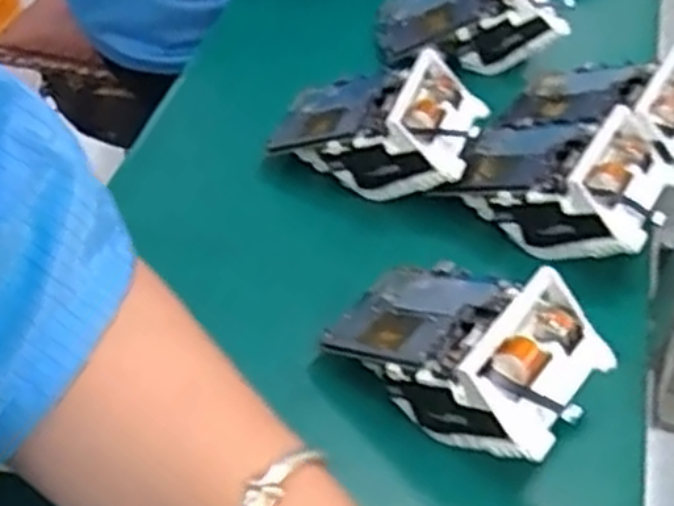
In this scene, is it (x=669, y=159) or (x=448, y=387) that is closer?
(x=448, y=387)

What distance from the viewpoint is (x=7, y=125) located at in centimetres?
31.2

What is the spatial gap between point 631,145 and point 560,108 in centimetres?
5.7

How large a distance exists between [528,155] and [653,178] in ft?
0.220

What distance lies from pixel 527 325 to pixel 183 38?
0.570m

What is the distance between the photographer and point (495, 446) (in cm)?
39.1

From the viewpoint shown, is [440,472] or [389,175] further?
[389,175]

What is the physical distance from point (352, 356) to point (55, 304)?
6.38 inches

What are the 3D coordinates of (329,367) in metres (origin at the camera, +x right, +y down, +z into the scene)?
(-0.004, 0.054, 0.439)

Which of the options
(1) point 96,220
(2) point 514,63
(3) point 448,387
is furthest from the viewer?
(2) point 514,63

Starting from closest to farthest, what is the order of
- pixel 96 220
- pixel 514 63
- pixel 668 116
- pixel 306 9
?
pixel 96 220, pixel 668 116, pixel 514 63, pixel 306 9

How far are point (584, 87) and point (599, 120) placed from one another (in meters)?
0.058

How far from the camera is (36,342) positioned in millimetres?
305

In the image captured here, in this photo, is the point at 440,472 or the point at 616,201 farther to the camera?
the point at 616,201

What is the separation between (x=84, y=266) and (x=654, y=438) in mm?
271

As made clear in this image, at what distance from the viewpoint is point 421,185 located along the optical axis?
0.510m

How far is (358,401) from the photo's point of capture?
1.423 feet

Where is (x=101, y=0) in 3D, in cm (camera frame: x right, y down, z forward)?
(-23.2, -24.9, 89.3)

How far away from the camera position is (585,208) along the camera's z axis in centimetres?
46.7

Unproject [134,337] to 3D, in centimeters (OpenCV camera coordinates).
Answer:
(-7.3, 3.1, 32.9)

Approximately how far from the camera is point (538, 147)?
0.515 metres

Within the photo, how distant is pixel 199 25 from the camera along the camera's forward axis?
0.867m

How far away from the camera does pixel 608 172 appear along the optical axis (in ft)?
1.604
